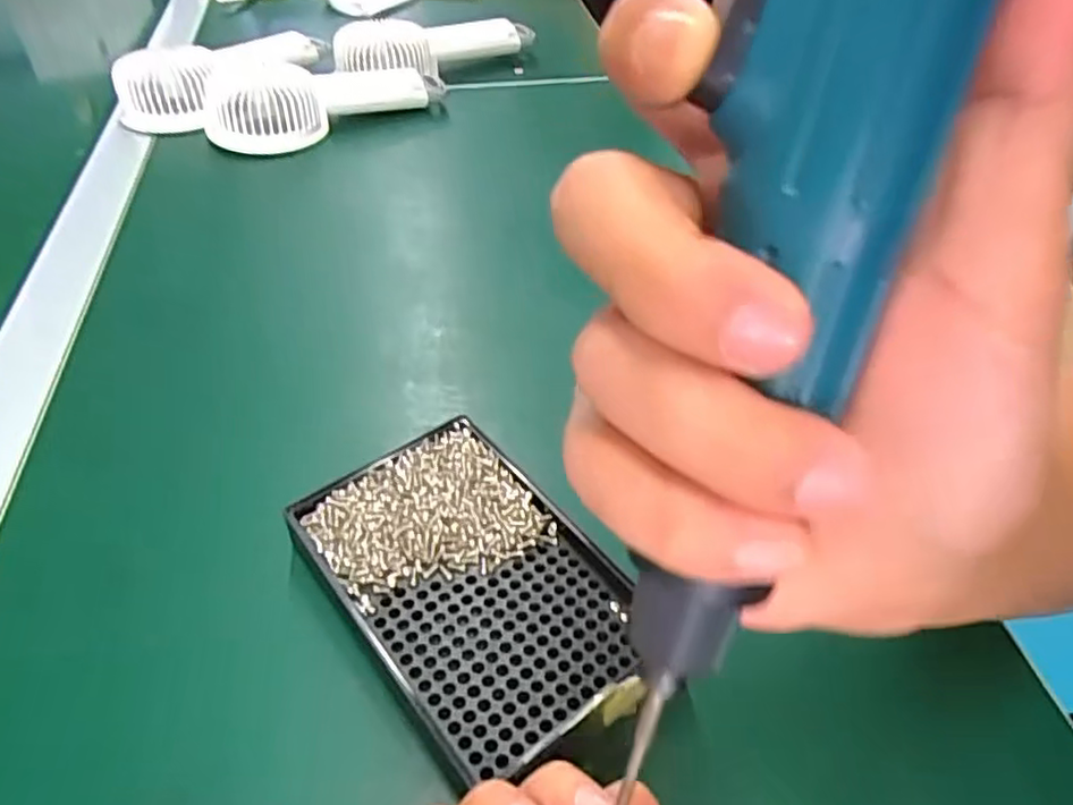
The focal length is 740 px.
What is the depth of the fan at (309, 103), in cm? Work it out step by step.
Endpoints: (203, 102), (437, 102)
Physical size ≈ 18.6 cm
Size in pixels = 437 − 203 = 234 px
Distance = focal length × physical size / size in pixels = 740 × 18.6 / 234 = 58.8 cm
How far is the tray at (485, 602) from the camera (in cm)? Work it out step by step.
Endpoints: (403, 445), (616, 773)
Physical size ≈ 15.0 cm
Size in pixels = √((616 − 403)² + (773 − 445)²) = 391 px
Distance = focal length × physical size / size in pixels = 740 × 15.0 / 391 = 28.4 cm
